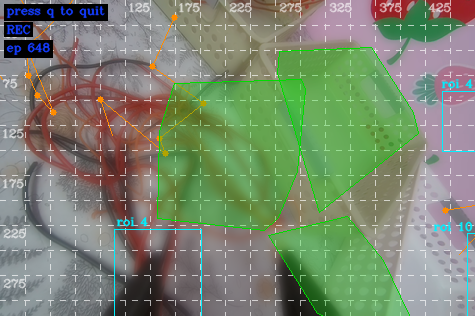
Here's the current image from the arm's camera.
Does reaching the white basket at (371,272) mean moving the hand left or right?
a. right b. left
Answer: a
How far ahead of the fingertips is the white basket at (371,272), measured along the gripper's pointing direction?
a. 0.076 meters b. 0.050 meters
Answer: a
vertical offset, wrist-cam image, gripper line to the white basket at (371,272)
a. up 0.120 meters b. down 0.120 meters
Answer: b
